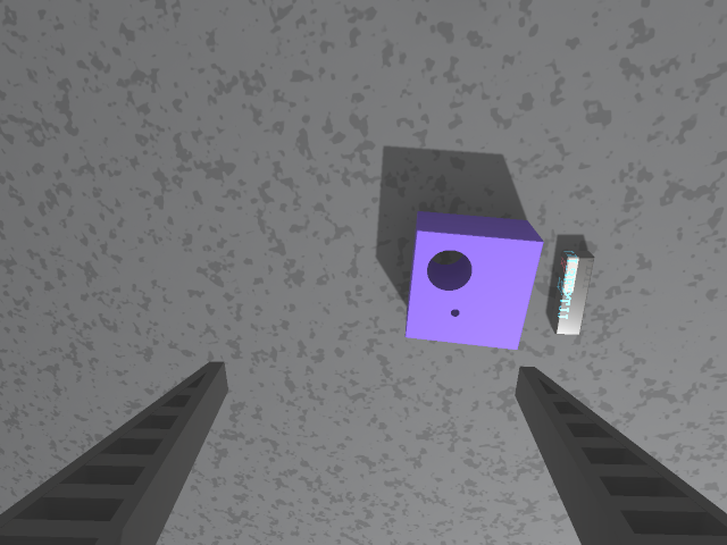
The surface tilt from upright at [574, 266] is 89 deg.
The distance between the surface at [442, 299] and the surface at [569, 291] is 9.9cm.
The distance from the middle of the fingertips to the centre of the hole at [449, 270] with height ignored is 4.5cm.
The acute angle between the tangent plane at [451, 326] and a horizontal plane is 0 deg.
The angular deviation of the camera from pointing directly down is 25 deg.
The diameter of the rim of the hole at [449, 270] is 3.0cm.
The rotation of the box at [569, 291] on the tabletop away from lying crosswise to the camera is 88 deg.
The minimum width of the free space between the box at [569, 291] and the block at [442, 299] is 3.0cm.
